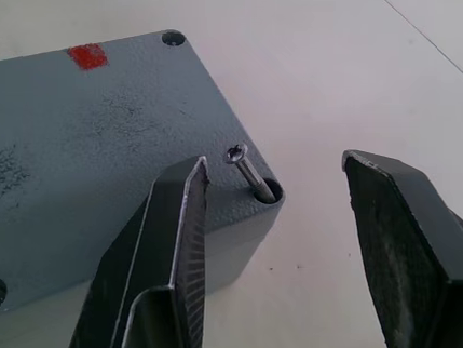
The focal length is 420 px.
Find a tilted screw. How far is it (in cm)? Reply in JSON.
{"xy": [249, 171], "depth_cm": 11.0}
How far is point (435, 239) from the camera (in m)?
0.062
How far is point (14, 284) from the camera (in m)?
0.091
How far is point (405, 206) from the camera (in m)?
0.068
